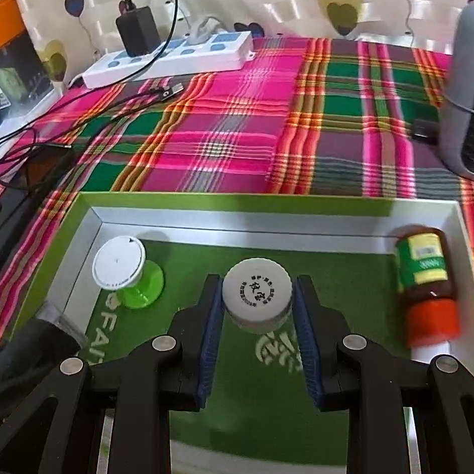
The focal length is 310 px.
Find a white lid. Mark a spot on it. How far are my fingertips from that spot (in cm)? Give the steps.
Where the fingertips would meet: pixel (257, 291), depth: about 12.9 cm
White lid: pixel (257, 290), depth: about 11.3 cm
Forward = object depth - fingertip depth = 11.3 - 12.9 = -1.6 cm
Right of the fingertips: about 0.0 cm
Down from the fingertips: about -0.5 cm
Distance = sqrt(forward^2 + right^2 + down^2) = sqrt((-1.6)^2 + 0.0^2 + (-0.5)^2) = 1.7 cm
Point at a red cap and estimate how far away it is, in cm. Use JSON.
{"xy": [433, 323], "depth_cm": 11.4}
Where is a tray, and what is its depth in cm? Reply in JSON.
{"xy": [271, 207], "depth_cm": 17.1}
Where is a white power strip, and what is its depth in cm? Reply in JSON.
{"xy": [171, 63], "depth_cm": 35.4}
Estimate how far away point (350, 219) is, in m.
0.167
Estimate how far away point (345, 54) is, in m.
0.343
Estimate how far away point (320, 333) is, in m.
0.084
